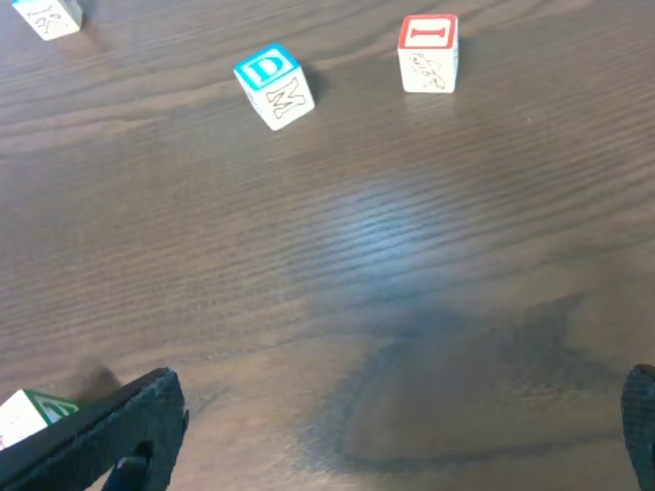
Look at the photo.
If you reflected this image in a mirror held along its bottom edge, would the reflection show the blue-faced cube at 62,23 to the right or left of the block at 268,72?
Left

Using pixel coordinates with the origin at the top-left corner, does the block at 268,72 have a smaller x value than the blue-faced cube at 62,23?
No

